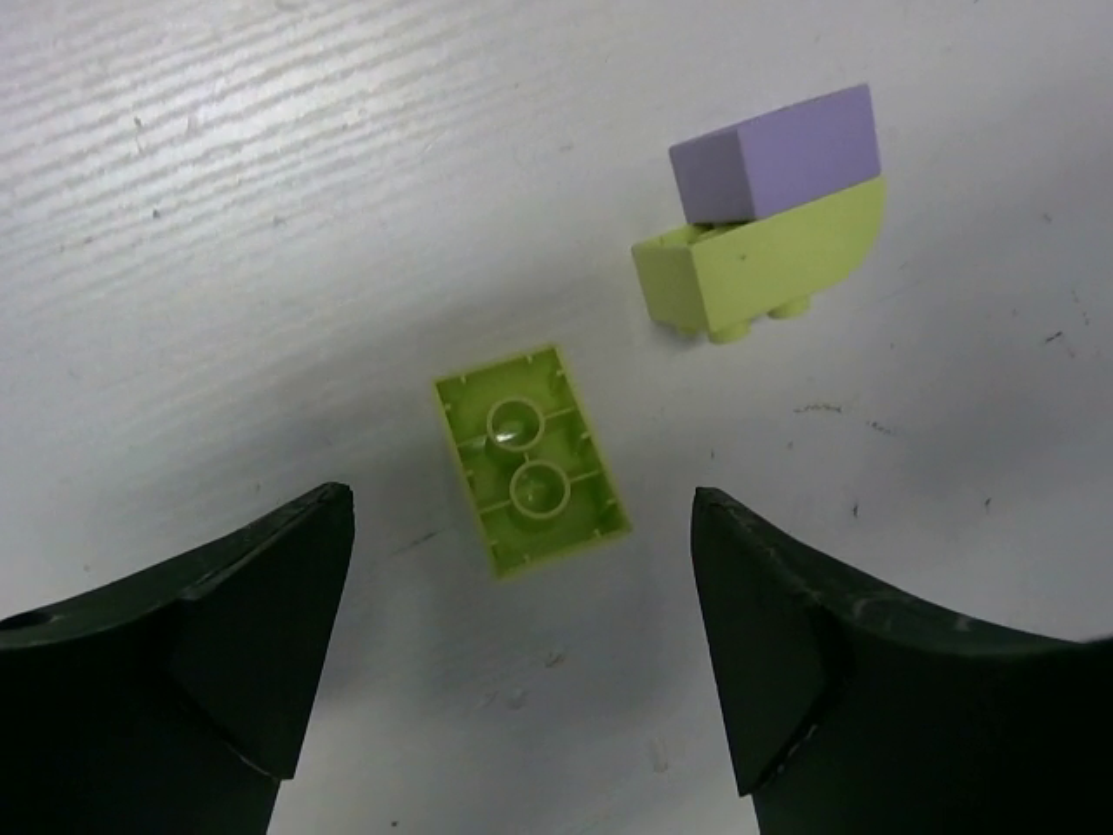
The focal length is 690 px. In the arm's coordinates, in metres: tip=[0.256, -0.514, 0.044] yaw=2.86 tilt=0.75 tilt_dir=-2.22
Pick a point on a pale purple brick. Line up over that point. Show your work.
Pale purple brick: at (774, 148)
Spot straight below the gripper: (519, 500)
Offset right in the image ≈ 0.050 m
Offset up in the image ≈ 0.074 m
Image right, in the arm's axes = (cos(yaw), sin(yaw)) = (cos(2.86), sin(2.86)) = (-0.961, 0.278)
Image up, in the arm's axes = (-sin(yaw), cos(yaw)) = (-0.278, -0.961)
Move = offset right × image right + offset up × image up = 0.050 × (-0.961, 0.278) + 0.074 × (-0.278, -0.961) = (-0.069, -0.057) m
New position = tip + move = (0.256, -0.514) + (-0.069, -0.057) = (0.187, -0.571) m
Distance to move = √((-0.069)² + (-0.057)²) = 0.089 m
Lined up before the move (within 0.02 m)? 0.089 ≥ 0.02, so no
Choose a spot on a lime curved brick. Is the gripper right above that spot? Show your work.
Lime curved brick: at (767, 270)
Spot straight below the gripper: (519, 500)
Offset right in the image ≈ 0.051 m
Offset up in the image ≈ 0.049 m
Image right, in the arm's axes = (cos(yaw), sin(yaw)) = (cos(2.86), sin(2.86)) = (-0.961, 0.278)
Image up, in the arm's axes = (-sin(yaw), cos(yaw)) = (-0.278, -0.961)
Move = offset right × image right + offset up × image up = 0.051 × (-0.961, 0.278) + 0.049 × (-0.278, -0.961) = (-0.063, -0.033) m
New position = tip + move = (0.256, -0.514) + (-0.063, -0.033) = (0.193, -0.547) m
Distance to move = √((-0.063)² + (-0.033)²) = 0.071 m
Lined up (within 0.02 m)? 0.071 ≥ 0.02, so no
